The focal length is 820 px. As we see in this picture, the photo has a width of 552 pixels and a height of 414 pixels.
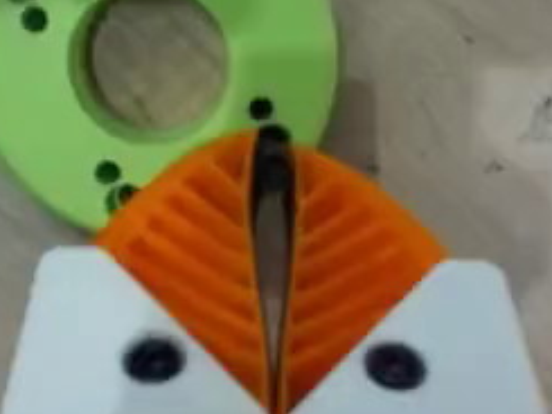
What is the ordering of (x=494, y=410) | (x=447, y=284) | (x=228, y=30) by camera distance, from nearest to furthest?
(x=494, y=410) < (x=447, y=284) < (x=228, y=30)

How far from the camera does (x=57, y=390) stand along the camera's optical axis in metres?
0.134

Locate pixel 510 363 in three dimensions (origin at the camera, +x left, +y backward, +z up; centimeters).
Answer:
(-3.8, -13.6, -2.5)

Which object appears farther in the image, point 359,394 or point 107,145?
point 107,145

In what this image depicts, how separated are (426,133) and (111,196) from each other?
0.083m

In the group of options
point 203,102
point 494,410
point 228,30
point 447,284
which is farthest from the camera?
point 203,102

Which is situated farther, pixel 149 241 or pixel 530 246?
pixel 530 246

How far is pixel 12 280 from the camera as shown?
8.76 inches

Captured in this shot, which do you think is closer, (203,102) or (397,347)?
(397,347)

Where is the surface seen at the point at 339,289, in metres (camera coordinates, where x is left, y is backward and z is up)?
(-0.011, -0.153, -0.015)

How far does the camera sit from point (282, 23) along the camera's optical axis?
19.0 cm

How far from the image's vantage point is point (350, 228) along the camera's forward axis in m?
0.167

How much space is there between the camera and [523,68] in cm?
21.3

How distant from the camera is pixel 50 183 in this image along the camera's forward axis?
7.81 inches

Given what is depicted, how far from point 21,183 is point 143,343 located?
2.94 inches

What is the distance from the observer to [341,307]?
15.0cm

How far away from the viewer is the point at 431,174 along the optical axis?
0.218 m

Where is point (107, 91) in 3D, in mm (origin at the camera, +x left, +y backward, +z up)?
(44, -209, 30)

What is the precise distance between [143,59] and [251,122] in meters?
0.033

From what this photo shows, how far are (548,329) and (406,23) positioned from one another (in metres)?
0.092

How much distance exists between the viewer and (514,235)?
0.730 feet

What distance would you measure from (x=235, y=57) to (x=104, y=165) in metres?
0.042

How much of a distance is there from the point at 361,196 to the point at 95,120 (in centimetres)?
6.8
